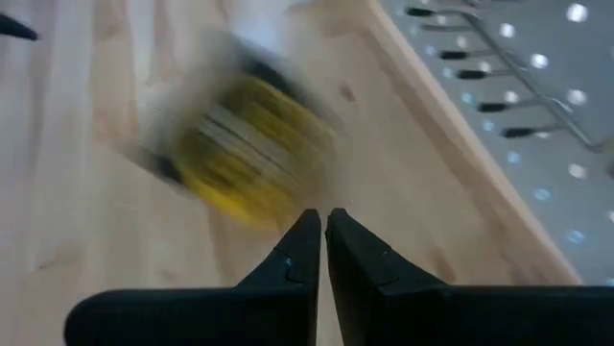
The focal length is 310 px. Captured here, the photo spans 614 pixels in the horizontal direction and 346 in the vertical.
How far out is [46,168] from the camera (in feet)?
0.824

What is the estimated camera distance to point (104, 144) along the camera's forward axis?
0.257 meters

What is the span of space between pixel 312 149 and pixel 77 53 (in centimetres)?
27.9

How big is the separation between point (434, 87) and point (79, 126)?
0.300m

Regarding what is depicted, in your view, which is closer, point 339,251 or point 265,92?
point 339,251

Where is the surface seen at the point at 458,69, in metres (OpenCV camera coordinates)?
(0.111, -0.074, 0.226)

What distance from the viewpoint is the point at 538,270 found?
6.82 inches

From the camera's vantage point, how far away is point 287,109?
0.823ft

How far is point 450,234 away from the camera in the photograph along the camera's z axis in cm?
18.9

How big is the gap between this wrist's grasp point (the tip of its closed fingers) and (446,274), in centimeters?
10.7

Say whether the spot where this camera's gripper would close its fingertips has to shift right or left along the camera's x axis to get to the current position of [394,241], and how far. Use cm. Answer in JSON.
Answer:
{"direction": "right", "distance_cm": 4.4}

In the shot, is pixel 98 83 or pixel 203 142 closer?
pixel 203 142

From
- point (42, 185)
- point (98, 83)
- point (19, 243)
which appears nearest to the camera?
point (19, 243)

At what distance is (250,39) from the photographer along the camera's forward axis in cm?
29.8

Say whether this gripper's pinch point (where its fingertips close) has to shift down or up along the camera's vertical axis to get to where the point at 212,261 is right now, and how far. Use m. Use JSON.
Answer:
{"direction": "down", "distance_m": 0.039}

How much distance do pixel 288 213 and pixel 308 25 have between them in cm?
19.0

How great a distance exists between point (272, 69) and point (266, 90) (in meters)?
0.025

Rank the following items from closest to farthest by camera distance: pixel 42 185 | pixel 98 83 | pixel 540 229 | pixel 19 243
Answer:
pixel 540 229 → pixel 19 243 → pixel 42 185 → pixel 98 83

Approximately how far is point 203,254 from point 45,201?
0.140 m

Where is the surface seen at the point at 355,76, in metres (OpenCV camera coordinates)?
(0.042, -0.079, 0.259)

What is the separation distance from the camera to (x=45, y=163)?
0.253 meters

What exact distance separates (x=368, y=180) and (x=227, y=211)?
0.323 ft

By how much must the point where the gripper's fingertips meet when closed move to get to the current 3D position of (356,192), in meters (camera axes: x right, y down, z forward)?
(0.024, -0.004, 0.100)

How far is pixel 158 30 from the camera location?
1.059ft

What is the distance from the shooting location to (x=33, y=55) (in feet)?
1.076

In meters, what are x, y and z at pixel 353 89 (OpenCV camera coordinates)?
(0.039, -0.066, 0.253)

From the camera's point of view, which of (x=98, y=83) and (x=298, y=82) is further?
(x=98, y=83)
